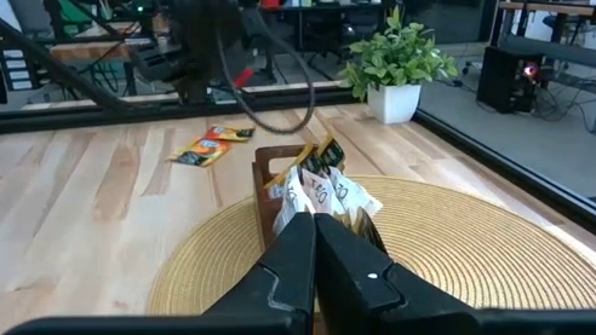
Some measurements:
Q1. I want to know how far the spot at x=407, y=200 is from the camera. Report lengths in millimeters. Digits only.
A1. 441

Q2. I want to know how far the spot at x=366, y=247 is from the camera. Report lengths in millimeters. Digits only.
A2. 83

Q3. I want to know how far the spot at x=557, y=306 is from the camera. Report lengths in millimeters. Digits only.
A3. 292

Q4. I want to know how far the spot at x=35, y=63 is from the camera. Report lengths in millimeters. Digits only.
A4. 654

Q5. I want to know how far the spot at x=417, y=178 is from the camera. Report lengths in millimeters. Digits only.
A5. 495

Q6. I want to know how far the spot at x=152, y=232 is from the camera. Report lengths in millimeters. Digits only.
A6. 389

